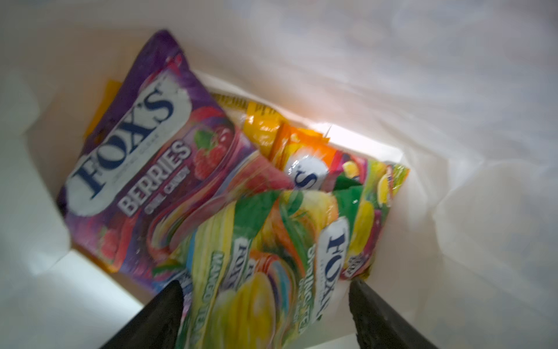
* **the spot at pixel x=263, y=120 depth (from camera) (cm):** 14.8
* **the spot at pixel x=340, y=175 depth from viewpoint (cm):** 16.5
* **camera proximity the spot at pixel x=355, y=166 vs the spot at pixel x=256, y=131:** spot at pixel x=256, y=131
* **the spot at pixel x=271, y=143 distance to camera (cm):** 15.0
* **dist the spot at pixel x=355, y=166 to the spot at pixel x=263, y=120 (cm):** 8.9
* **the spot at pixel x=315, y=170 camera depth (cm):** 15.9
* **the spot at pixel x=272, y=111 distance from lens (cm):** 15.1
